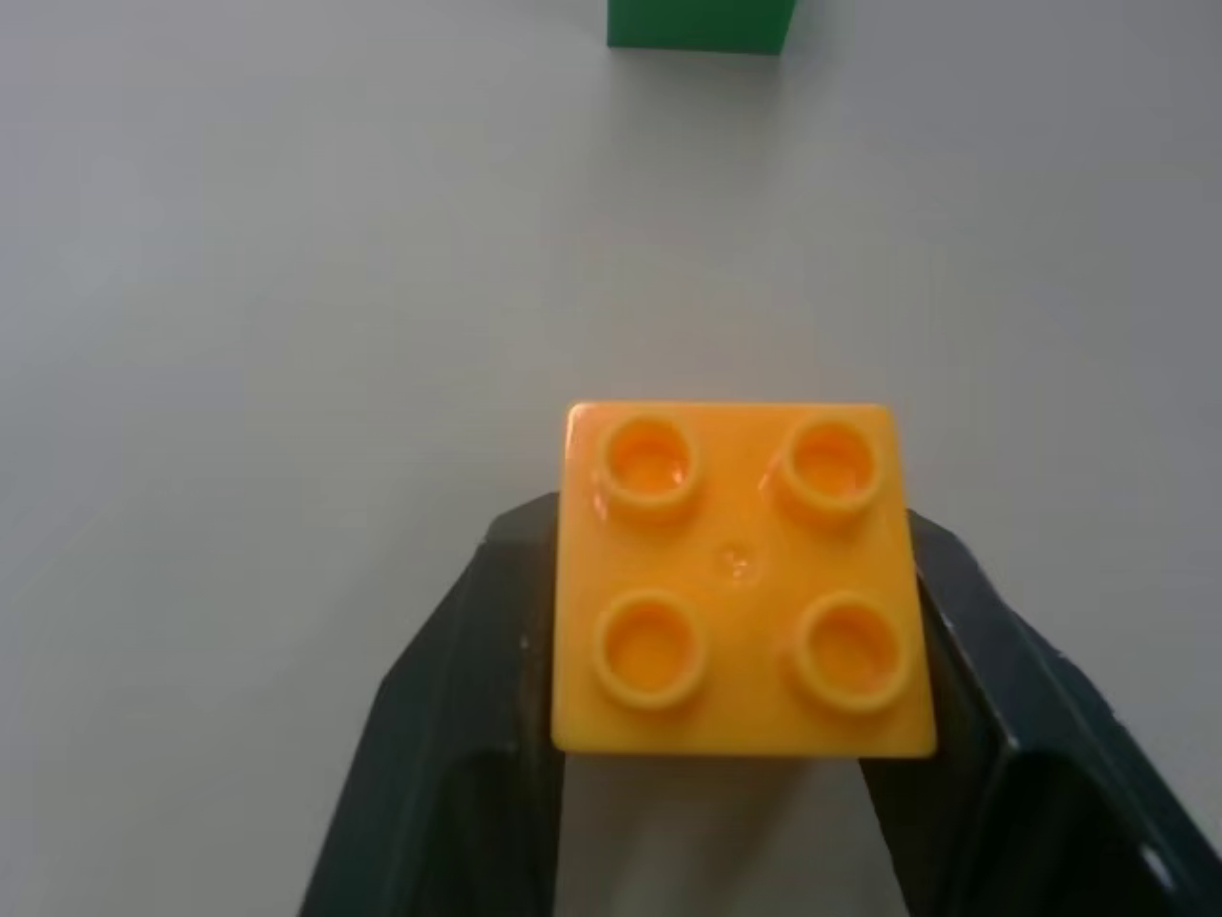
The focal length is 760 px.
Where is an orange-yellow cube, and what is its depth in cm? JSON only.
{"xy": [736, 574], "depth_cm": 7.0}
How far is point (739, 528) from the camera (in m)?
0.072
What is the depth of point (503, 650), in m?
0.065
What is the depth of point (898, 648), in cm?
6.7
